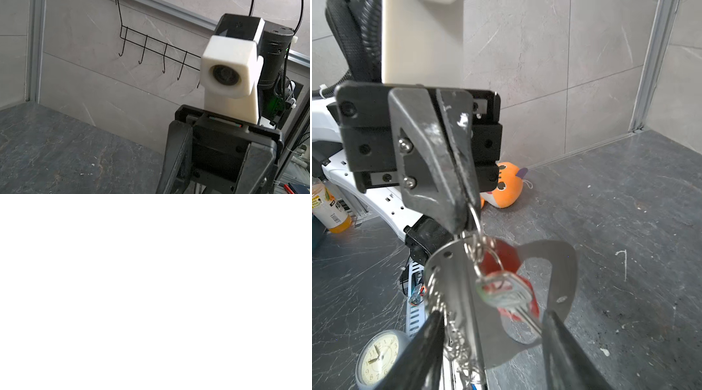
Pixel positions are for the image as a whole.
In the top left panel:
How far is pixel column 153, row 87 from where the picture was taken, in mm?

798 mm

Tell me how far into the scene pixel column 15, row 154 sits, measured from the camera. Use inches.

24.7 in

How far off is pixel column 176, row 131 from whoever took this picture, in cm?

17.0 cm

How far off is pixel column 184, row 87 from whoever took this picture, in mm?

755 mm

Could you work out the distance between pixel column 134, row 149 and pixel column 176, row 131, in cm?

62.4 cm

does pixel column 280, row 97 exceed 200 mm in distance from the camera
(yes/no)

yes

